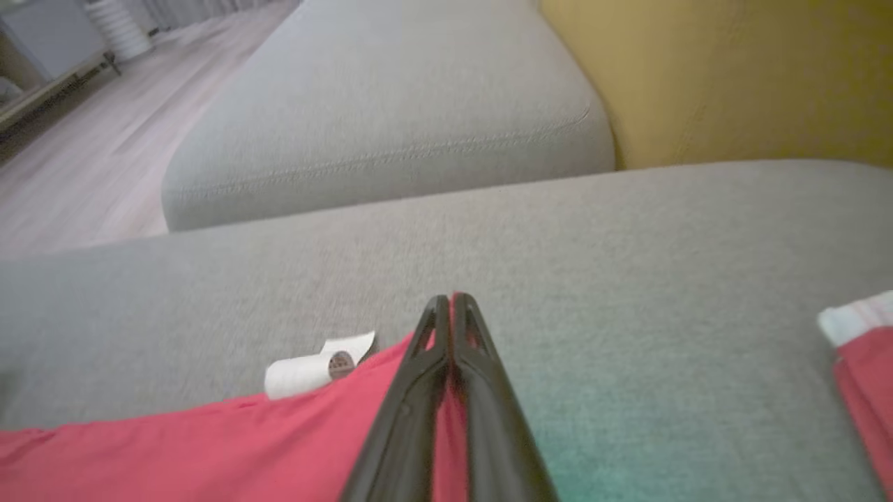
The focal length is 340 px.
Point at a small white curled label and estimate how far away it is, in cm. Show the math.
Pixel: (314, 365)
Edge pixels: (264, 388), (375, 342)
Apparent size = √((375 - 264)² + (388 - 342)²) = 120 px
True size ≈ 5.1 cm
Distance from the camera = focal length · true size / apparent size = 340 · 5.1 / 120 = 14.4 cm
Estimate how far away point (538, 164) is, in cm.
35.6
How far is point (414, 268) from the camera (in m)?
0.195
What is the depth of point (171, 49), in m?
2.290
